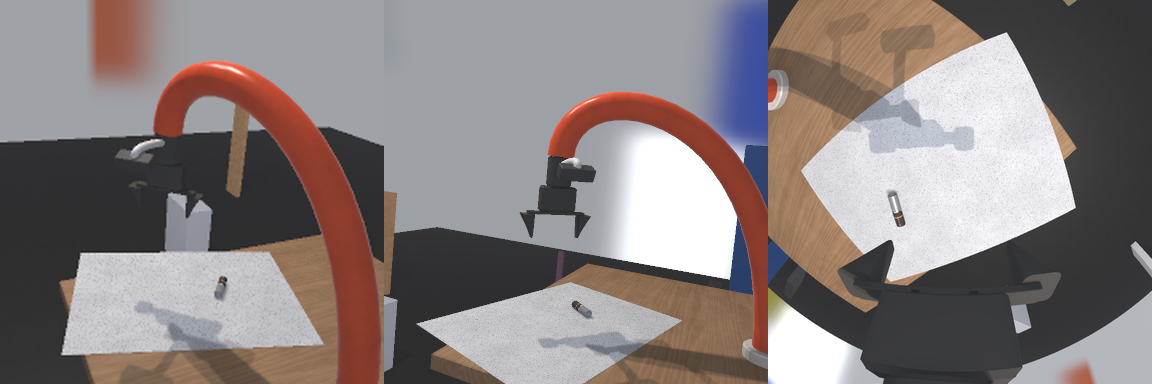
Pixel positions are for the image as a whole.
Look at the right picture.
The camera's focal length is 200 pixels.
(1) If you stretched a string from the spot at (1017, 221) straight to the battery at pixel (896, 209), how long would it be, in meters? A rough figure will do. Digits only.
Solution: 0.23
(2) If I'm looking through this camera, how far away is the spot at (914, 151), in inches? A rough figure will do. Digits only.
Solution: 12
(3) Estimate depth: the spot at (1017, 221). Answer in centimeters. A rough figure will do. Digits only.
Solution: 37
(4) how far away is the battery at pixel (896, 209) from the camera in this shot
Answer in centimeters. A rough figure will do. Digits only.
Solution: 34
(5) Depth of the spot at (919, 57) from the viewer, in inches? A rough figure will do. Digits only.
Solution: 10
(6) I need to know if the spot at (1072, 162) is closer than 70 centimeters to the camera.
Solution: no
